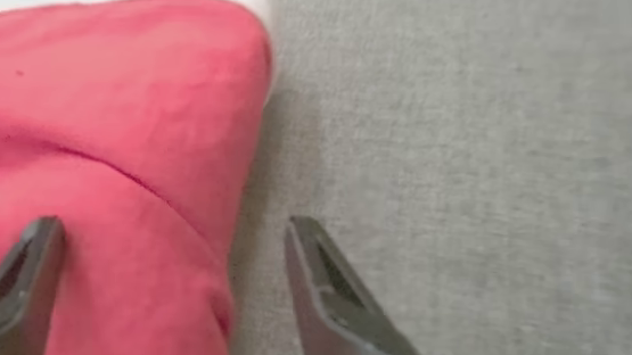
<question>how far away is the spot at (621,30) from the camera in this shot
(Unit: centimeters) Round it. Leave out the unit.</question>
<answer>21</answer>
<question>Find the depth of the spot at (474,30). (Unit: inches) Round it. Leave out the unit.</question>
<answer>8</answer>
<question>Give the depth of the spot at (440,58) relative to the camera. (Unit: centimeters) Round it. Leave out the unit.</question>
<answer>20</answer>
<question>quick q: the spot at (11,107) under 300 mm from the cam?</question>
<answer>Yes</answer>
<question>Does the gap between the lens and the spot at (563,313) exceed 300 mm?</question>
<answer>No</answer>
